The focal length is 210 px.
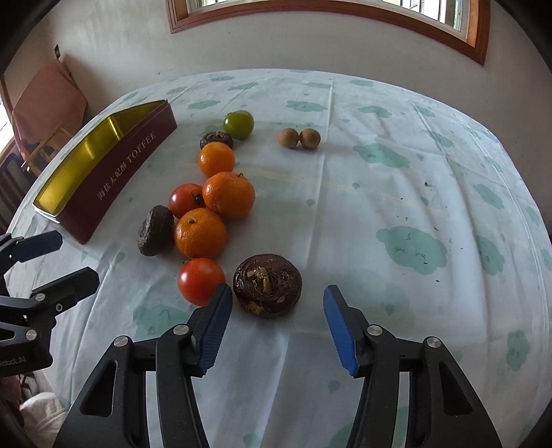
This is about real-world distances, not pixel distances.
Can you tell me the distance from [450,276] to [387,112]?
0.942 ft

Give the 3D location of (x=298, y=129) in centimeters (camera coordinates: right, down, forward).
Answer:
(2.6, -12.9, 24.0)

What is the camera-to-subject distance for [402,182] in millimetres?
185

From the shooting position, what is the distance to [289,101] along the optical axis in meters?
0.30

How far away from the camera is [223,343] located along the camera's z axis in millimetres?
116

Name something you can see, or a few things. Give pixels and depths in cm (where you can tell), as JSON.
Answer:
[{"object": "chair", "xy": [48, 103]}, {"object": "small dark fruit", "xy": [216, 139]}, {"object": "green tomato", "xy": [238, 124], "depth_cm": 21.3}, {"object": "red tomato", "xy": [200, 281], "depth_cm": 11.4}, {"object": "orange", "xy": [200, 232], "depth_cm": 13.1}]

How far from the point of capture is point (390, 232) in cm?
15.4

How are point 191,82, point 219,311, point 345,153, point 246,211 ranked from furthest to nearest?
point 191,82 > point 345,153 > point 246,211 > point 219,311

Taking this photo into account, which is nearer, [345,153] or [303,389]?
[303,389]

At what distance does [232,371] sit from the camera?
0.11 meters

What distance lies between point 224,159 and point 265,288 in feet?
0.40

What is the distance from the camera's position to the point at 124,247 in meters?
0.16

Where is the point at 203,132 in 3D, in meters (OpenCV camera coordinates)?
(-0.098, -0.136, 0.251)

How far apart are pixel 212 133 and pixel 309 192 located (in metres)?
0.13

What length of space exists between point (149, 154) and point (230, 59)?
907 mm

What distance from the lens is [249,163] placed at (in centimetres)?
20.6

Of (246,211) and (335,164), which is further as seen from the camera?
(335,164)

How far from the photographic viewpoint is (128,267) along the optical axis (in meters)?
0.15
